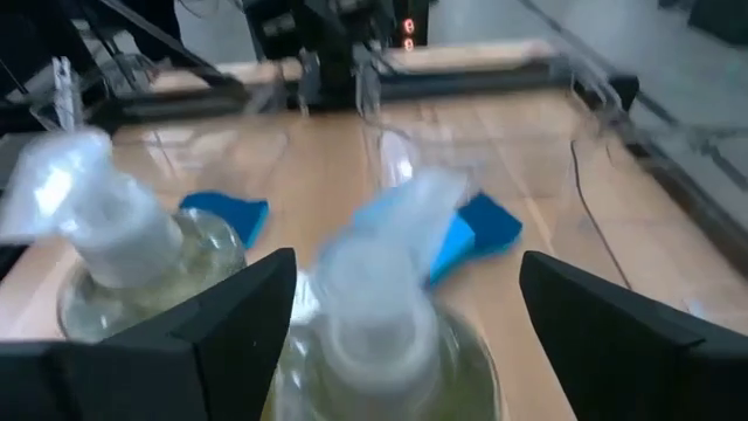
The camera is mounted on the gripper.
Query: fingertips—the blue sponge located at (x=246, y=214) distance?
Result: 0.345 meters
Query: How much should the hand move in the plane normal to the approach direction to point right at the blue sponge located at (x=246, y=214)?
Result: left by 0.151 meters, down by 0.099 meters
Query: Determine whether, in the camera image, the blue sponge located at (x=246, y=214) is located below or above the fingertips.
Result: above
